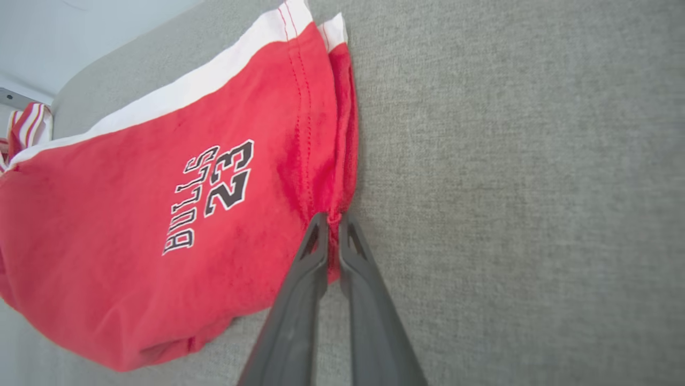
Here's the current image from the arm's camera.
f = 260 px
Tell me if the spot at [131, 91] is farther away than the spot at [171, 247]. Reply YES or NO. YES
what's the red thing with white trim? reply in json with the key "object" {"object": "basketball jersey"}
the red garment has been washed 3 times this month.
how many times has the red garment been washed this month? the red garment has been washed 3 times this month.
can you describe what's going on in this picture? a dark two-fingered gripper is pinching the edge of a red garment with white trim and bulls 23 printed on it. the garment lies on a plain grey fabric-like surface, with a pale background at the upper left.
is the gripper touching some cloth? yes, it is
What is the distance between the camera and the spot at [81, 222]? 157 mm
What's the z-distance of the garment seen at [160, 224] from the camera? 131 mm
